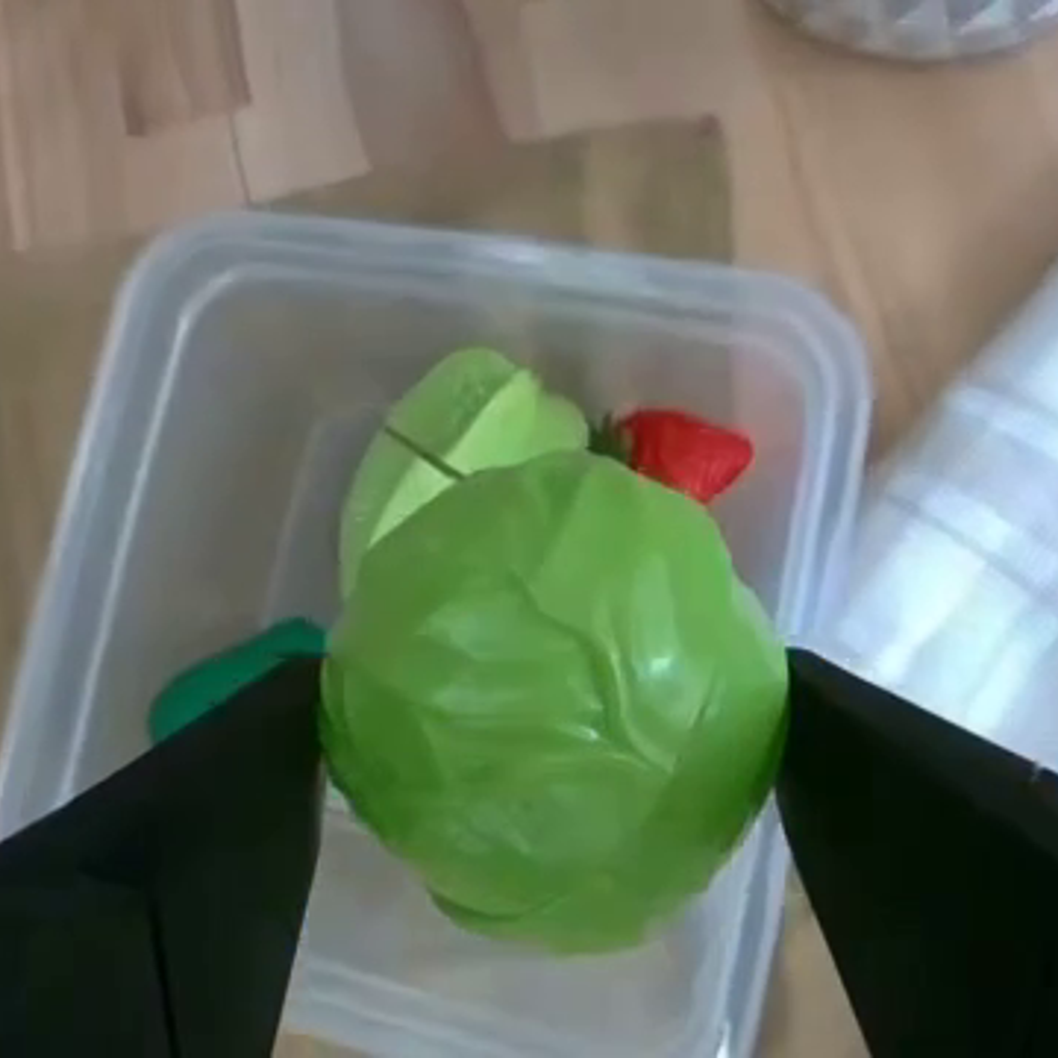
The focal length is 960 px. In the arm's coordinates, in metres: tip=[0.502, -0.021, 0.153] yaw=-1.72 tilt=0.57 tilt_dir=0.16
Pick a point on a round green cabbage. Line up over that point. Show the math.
Round green cabbage: pixel (553, 700)
Where the gripper would land: (560, 693)
Error right in the picture ≈ 0.001 m
Error up in the picture ≈ -0.001 m
Picture right, in the arm's axes = (cos(yaw), sin(yaw)) = (cos(-1.72), sin(-1.72)) = (-0.149, -0.989)
Picture up, in the arm's axes = (-sin(yaw), cos(yaw)) = (0.989, -0.149)
Move = error right * picture right + error up * picture up = 0.001 * (-0.149, -0.989) + (-0.001) * (0.989, -0.149) = (-0.001, -0.001) m
Goal = tip + move = (0.502, -0.021) + (-0.001, -0.001) = (0.501, -0.022) m
Distance to move = sqrt((-0.001)^2 + (-0.001)^2) = 0.001 m
Lined up before moving (within 0.02 m)? 0.001 < 0.02, so yes
